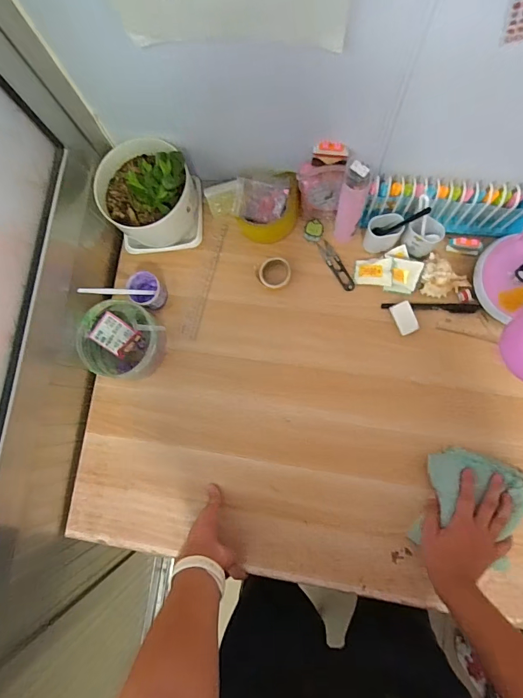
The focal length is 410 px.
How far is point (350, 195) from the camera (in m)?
0.54
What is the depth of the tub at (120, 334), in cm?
62.9
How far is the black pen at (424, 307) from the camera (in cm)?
61.8
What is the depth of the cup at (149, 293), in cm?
64.9
